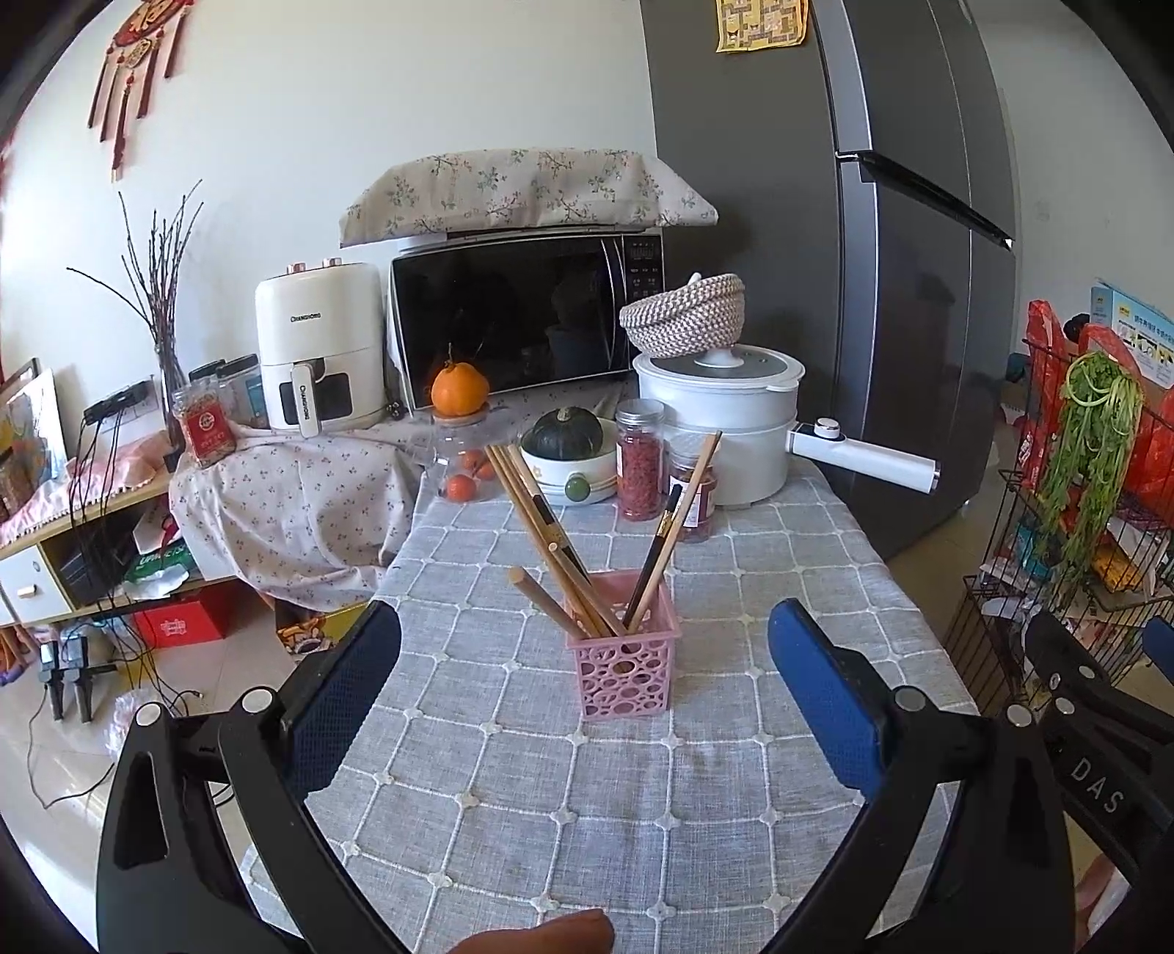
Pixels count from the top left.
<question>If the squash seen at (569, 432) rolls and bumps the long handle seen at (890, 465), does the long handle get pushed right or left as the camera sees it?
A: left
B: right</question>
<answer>B: right</answer>
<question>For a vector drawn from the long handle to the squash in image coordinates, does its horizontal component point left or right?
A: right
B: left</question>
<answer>B: left</answer>
